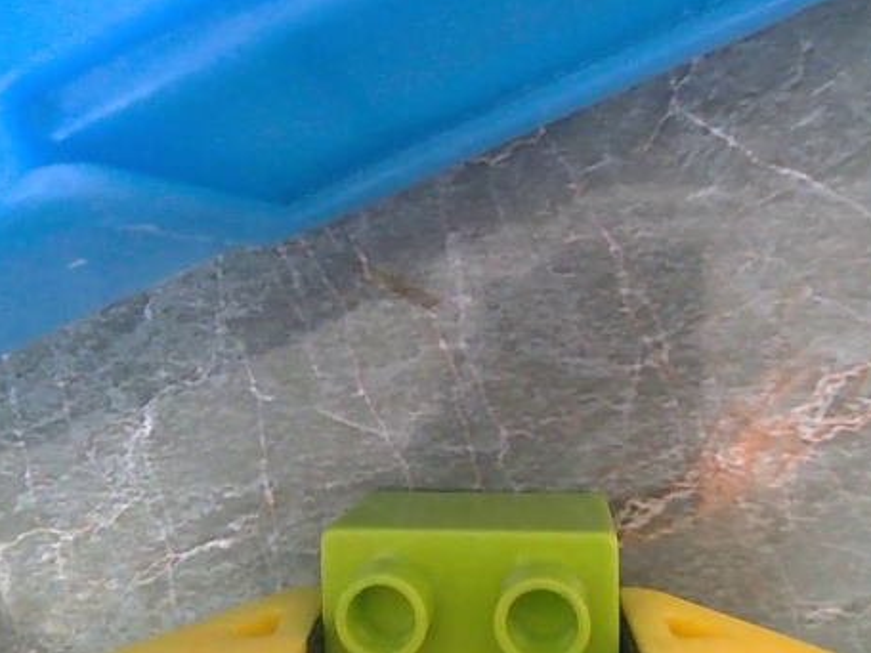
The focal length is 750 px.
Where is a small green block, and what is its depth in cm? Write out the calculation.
Pixel: (467, 602)
Opposite edges: (327, 650), (617, 650)
Size in pixels = 617 - 327 = 290 px
Actual size: about 3.1 cm
Depth = focal length * actual size / size in pixels = 750 * 3.1 / 290 = 8.0 cm
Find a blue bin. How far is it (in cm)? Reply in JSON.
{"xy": [123, 86], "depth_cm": 4.4}
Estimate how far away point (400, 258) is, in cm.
9.8
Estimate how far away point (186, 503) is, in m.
0.10
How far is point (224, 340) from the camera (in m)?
0.10
